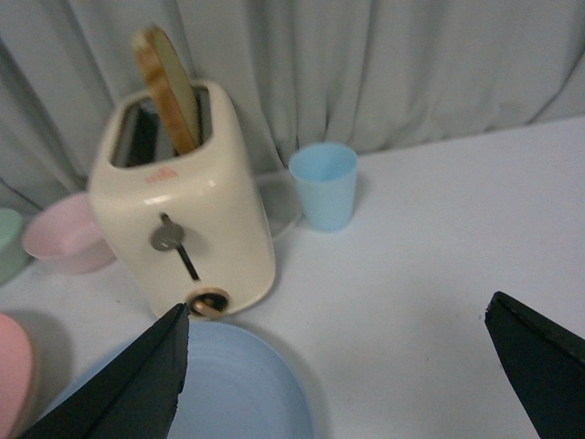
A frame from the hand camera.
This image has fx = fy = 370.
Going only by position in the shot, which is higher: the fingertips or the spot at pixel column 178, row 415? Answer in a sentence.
The fingertips are higher in the shot.
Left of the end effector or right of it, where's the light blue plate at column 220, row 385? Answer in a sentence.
With respect to the fingers, the light blue plate at column 220, row 385 is located on the left.
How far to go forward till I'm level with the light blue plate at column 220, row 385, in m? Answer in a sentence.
The approach-axis offset between the TCP and the light blue plate at column 220, row 385 is 0.127 meters.
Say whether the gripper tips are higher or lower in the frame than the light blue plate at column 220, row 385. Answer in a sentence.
In the frame, the gripper tips appear higher than the light blue plate at column 220, row 385.
